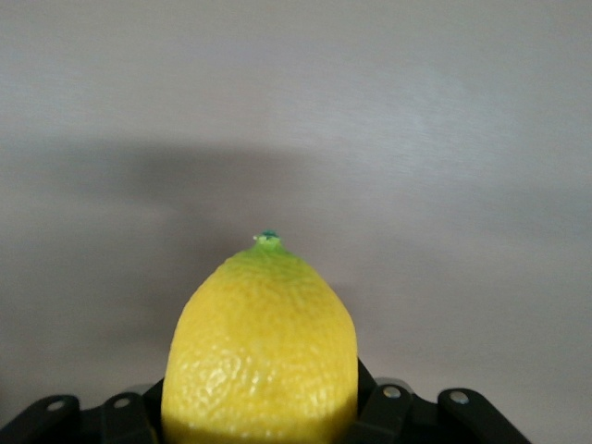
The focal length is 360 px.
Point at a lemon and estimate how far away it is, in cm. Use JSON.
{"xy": [262, 365], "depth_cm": 9.2}
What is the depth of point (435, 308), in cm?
22.6
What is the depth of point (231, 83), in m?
0.20
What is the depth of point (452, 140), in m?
0.21
